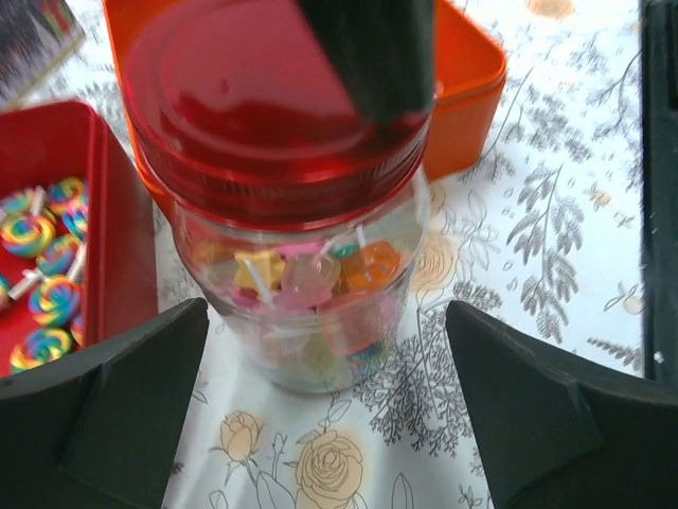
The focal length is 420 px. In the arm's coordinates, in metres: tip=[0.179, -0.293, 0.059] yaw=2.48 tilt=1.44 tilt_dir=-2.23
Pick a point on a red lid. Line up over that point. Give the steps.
Red lid: at (255, 138)
Where the gripper would land: (326, 308)
Error right in the image ≈ -0.008 m
Error up in the image ≈ -0.010 m (as if seen from straight overhead; perspective puts the point's pixel above the landing spot)
Image right, in the arm's axes = (cos(yaw), sin(yaw)) = (cos(2.48), sin(2.48)) = (-0.789, 0.614)
Image up, in the arm's axes = (-sin(yaw), cos(yaw)) = (-0.614, -0.789)
Move = error right × image right + error up × image up = -0.008 × (-0.789, 0.614) + (-0.010) × (-0.614, -0.789) = (0.012, 0.003) m
New position = tip + move = (0.179, -0.293) + (0.012, 0.003) = (0.191, -0.290) m
Distance to move = √(0.012² + 0.003²) = 0.012 m
Lined up before the move (within 0.02 m)? 0.012 < 0.02, so yes
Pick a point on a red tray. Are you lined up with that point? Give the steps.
Red tray: at (53, 142)
Where the gripper would land: (326, 308)
Error right in the image ≈ -0.146 m
Error up in the image ≈ 0.101 m
Image right, in the arm's axes = (cos(yaw), sin(yaw)) = (cos(2.48), sin(2.48)) = (-0.789, 0.614)
Image up, in the arm's axes = (-sin(yaw), cos(yaw)) = (-0.614, -0.789)
Move = error right × image right + error up × image up = -0.146 × (-0.789, 0.614) + 0.101 × (-0.614, -0.789) = (0.053, -0.169) m
New position = tip + move = (0.179, -0.293) + (0.053, -0.169) = (0.232, -0.462) m
Distance to move = √(0.053² + (-0.169)²) = 0.177 m
Lined up (within 0.02 m)? 0.177 ≥ 0.02, so no
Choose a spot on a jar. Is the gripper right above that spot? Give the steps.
Jar: at (300, 196)
Where the gripper would land: (326, 308)
Error right in the image ≈ -0.001 m
Error up in the image ≈ -0.018 m (as if seen from straight overhead; perspective puts the point's pixel above the landing spot)
Image right, in the arm's axes = (cos(yaw), sin(yaw)) = (cos(2.48), sin(2.48)) = (-0.789, 0.614)
Image up, in the arm's axes = (-sin(yaw), cos(yaw)) = (-0.614, -0.789)
Move = error right × image right + error up × image up = -0.001 × (-0.789, 0.614) + (-0.018) × (-0.614, -0.789) = (0.012, 0.014) m
New position = tip + move = (0.179, -0.293) + (0.012, 0.014) = (0.191, -0.279) m
Distance to move = √(0.012² + 0.014²) = 0.018 m
Lined up (within 0.02 m)? 0.018 < 0.02, so yes
